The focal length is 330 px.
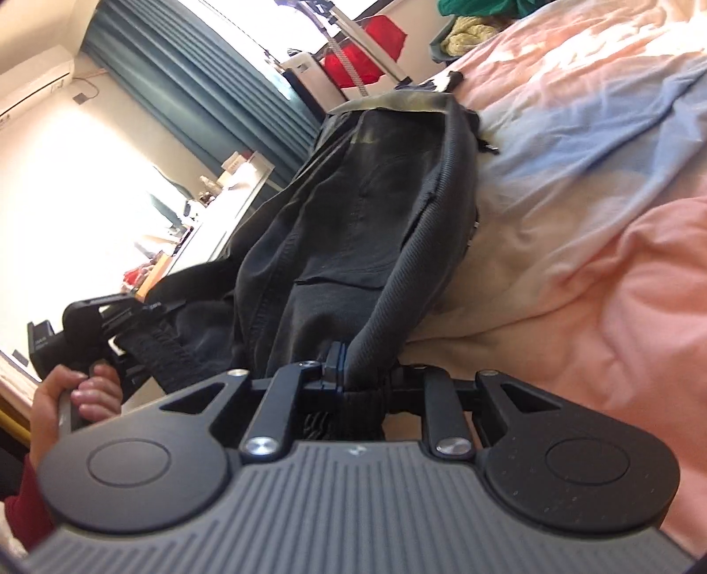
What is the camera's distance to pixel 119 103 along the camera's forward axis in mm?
1587

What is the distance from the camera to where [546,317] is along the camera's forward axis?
0.173 meters

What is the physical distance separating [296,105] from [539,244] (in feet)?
5.900

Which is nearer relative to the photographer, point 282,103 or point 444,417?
point 444,417

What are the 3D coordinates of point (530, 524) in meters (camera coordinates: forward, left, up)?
(0.040, -0.030, -0.044)

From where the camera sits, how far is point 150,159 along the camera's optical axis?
5.509 feet

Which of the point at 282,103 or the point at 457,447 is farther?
the point at 282,103

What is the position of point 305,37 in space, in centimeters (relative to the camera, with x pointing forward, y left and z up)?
(154.5, 32.1, 141.6)

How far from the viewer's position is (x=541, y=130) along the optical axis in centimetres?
25.1

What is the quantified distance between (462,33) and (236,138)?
1396 mm

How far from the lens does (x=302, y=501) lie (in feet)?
0.154

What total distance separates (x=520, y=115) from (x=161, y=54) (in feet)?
7.160

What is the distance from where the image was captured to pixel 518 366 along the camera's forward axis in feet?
0.561

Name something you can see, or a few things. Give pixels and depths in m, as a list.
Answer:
- bed [597,221]: 0.170 m

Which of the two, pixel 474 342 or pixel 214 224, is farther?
pixel 214 224

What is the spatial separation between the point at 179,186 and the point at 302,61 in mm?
1177

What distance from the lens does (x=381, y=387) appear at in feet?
0.287

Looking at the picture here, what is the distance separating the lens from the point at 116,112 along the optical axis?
1.556m
